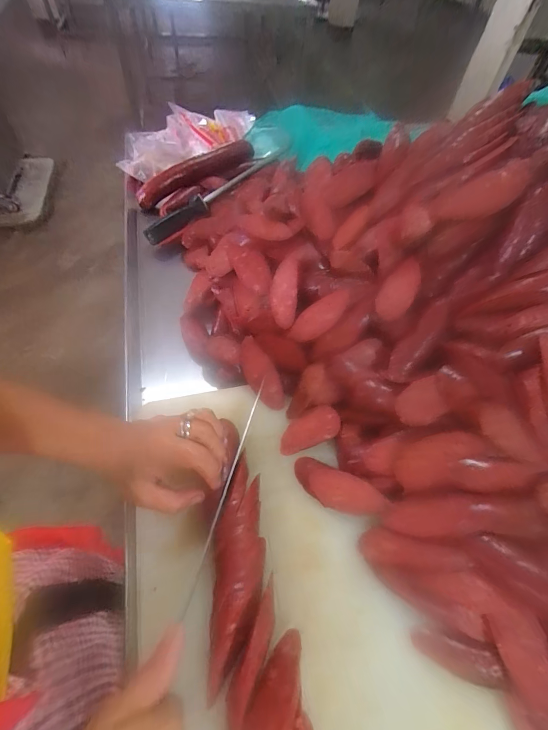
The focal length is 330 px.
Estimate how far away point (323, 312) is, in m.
0.382
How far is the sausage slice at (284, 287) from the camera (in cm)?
41.3
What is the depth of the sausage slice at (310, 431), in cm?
36.5
